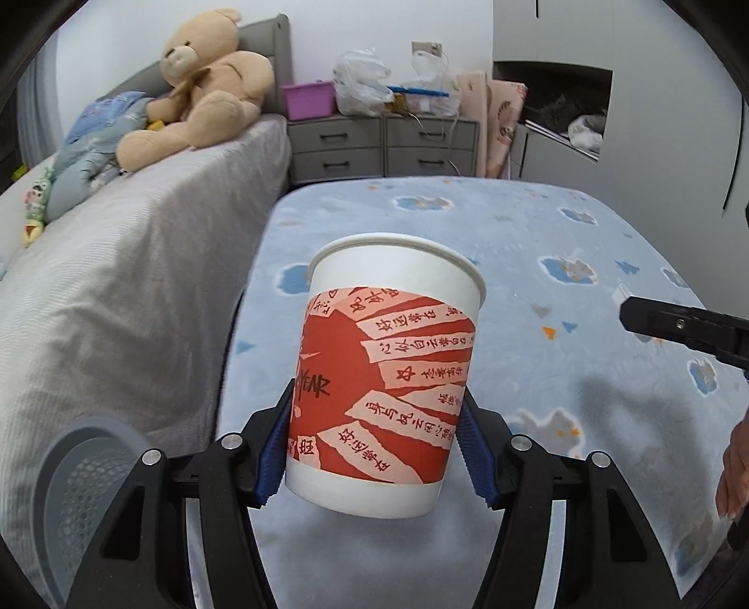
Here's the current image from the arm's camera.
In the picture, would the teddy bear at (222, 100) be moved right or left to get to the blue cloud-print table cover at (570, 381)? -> right
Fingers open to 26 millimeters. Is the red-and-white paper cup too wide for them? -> yes
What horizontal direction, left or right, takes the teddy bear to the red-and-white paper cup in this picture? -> right
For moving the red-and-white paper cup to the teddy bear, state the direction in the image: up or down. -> up
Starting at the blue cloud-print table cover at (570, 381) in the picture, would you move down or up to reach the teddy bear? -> up
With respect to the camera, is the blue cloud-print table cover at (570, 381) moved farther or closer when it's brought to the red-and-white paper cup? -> closer
